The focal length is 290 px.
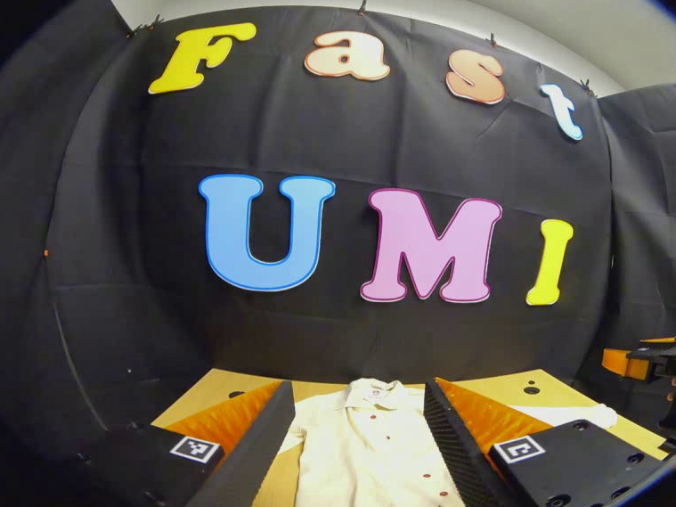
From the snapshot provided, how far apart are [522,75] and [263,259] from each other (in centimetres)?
101.4

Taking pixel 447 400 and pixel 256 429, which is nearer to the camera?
pixel 256 429

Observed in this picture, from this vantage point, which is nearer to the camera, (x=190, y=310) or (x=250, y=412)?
(x=250, y=412)

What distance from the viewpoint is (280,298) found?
70.3 centimetres

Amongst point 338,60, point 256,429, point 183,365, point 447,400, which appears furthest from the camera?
point 183,365

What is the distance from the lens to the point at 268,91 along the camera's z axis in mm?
613

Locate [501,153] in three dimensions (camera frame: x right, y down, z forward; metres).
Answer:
(0.431, -0.305, 0.624)

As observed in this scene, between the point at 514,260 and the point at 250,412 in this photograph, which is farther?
the point at 514,260

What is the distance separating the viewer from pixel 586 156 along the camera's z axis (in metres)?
0.62

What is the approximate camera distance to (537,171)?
2.059 feet

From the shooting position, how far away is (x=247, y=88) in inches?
24.05

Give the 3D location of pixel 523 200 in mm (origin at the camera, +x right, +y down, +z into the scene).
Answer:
(495, -165, 637)

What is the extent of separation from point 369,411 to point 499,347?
446 mm

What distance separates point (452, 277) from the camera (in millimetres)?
670

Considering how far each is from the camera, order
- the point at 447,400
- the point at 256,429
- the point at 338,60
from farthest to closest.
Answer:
1. the point at 338,60
2. the point at 447,400
3. the point at 256,429

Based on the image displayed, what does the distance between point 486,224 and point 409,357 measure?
46.0cm

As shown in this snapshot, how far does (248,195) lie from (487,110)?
0.69 metres

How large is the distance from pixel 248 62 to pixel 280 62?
0.09m

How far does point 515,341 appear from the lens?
71.8 centimetres

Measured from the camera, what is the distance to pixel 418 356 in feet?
2.39

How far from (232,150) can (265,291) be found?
1.346ft

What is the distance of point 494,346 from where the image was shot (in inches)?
28.37

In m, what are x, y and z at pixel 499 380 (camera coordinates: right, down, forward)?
(0.501, 0.463, 0.713)
